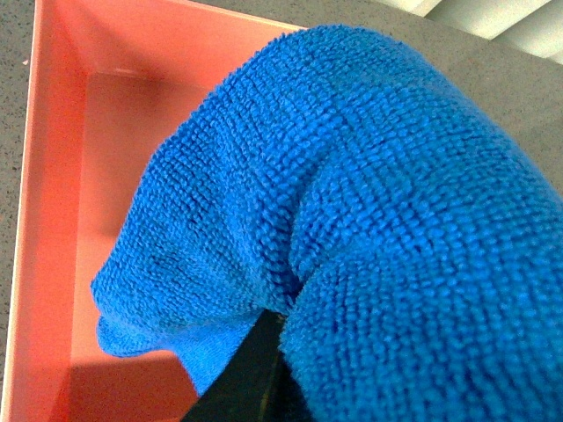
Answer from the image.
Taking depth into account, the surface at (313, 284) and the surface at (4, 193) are 0.287 metres apart.
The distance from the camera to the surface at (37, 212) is 0.209 metres.
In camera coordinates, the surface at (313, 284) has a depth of 0.068 metres.
